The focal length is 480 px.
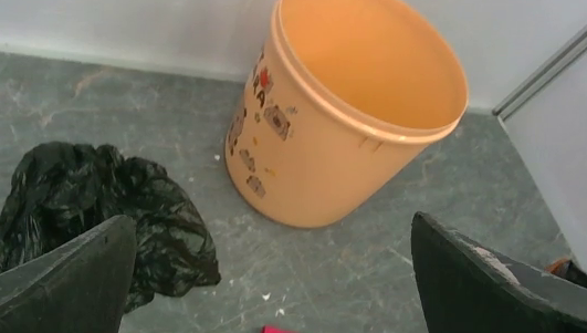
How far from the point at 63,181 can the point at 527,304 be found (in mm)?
441

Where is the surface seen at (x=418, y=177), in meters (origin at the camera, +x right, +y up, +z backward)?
(0.207, -0.018, -0.804)

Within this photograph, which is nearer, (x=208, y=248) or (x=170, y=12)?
(x=208, y=248)

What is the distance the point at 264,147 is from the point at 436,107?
0.671ft

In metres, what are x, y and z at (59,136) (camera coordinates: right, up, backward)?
(-0.291, 0.037, -0.580)

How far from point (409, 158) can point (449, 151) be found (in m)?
0.390

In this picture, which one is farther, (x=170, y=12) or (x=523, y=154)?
(x=523, y=154)

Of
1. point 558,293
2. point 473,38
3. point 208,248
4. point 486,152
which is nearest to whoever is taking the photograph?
point 558,293

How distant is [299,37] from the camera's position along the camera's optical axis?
598mm

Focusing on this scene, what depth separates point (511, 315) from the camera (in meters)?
0.086

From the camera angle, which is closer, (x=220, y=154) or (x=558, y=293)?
(x=558, y=293)

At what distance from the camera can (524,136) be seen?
0.994 m

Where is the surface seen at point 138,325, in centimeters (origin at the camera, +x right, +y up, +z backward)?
(-16.3, -16.7, -49.5)

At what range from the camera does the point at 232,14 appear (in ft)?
2.244

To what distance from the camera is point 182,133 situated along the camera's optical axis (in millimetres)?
657

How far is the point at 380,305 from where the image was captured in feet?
2.073

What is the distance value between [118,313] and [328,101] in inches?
13.44

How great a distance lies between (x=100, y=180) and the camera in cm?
46.9

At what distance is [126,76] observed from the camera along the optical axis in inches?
26.46

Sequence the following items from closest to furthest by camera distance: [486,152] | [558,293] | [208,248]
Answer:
[558,293], [208,248], [486,152]

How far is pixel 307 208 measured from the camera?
59.0cm

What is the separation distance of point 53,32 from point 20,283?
2.127 feet

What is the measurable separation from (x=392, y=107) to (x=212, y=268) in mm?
305
